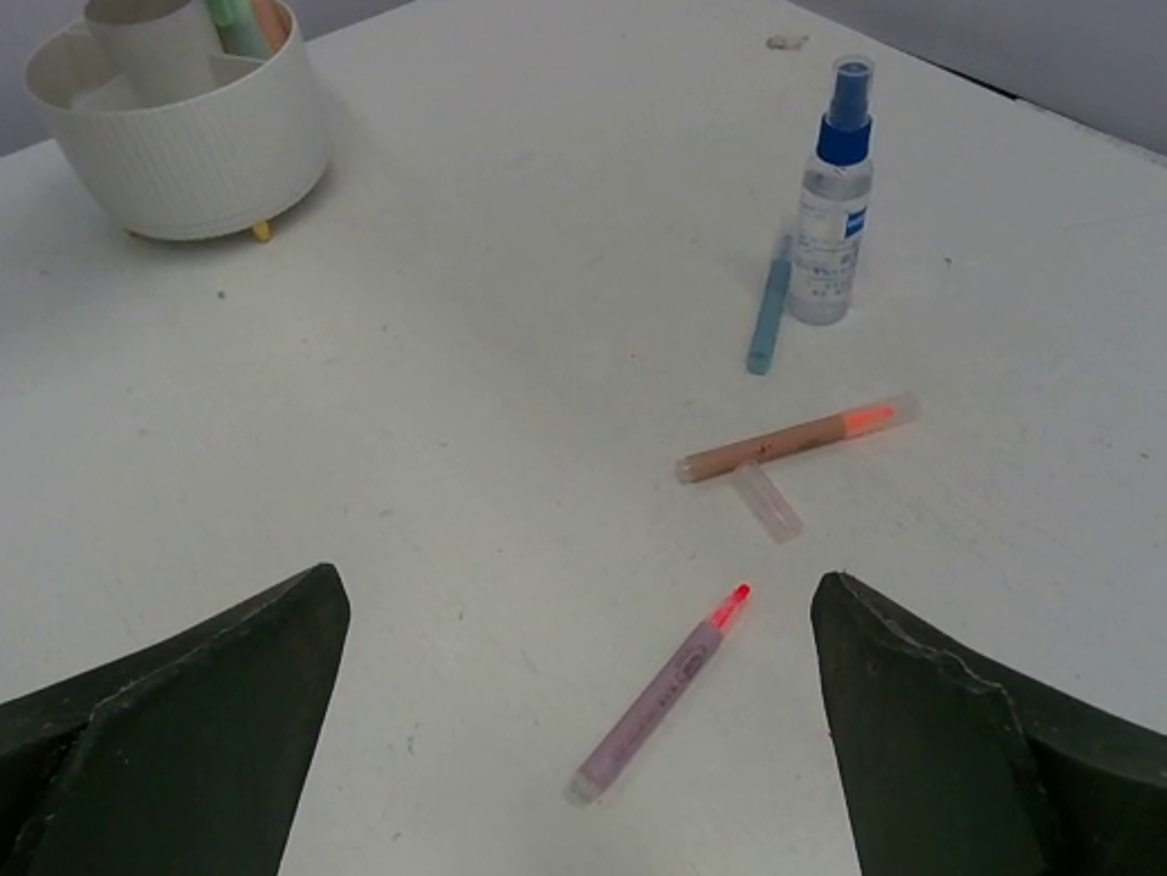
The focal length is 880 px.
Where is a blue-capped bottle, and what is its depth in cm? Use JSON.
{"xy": [840, 169], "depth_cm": 39.1}
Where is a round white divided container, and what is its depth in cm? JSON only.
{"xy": [216, 162], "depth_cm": 47.4}
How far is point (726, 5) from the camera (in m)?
0.690
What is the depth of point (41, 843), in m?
0.071
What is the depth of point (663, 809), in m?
0.310
